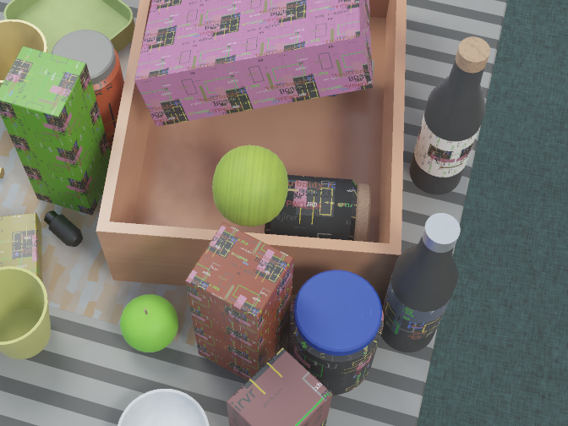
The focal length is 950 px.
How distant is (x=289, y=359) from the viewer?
0.863m

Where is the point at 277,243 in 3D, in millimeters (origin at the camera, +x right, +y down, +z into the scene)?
(-6, 29, 925)

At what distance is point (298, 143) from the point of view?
111.7 centimetres

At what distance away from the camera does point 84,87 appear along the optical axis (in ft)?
3.065

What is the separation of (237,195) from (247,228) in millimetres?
149

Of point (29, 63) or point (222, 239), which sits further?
point (29, 63)

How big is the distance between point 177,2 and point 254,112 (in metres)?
0.173

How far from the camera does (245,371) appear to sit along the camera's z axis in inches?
37.76

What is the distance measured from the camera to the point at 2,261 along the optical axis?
1.009 meters

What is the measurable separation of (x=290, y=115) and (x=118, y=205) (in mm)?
264

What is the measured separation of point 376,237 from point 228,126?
22.4 cm

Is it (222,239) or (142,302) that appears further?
(142,302)

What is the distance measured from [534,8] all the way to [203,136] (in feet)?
4.706

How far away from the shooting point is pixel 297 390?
84.9 cm

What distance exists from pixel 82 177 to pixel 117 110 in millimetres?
92

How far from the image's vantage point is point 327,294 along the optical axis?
0.890m

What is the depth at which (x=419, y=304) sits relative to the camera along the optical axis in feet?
2.909

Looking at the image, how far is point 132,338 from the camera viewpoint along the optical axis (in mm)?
958

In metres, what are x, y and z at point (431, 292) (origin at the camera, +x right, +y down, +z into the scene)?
(0.135, 0.073, 0.871)

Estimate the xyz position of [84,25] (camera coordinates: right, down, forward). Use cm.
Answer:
(-25.2, -23.8, 119.3)

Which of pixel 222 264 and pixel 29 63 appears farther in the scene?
pixel 29 63
